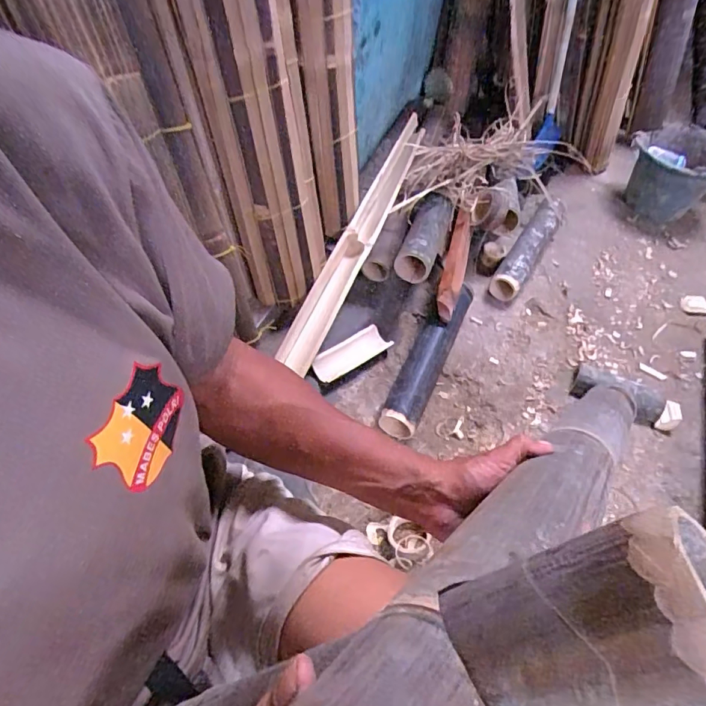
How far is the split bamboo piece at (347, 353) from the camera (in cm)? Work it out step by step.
Edge pixels: (320, 382), (392, 341)
Actual span ≈ 16.4 cm
Span in the image = √((392 − 320)² + (382 − 341)²) = 83 px
Focal length ≈ 470 px
Depth = focal length × actual span / span in the image = 470 × 16.4 / 83 = 92.9 cm
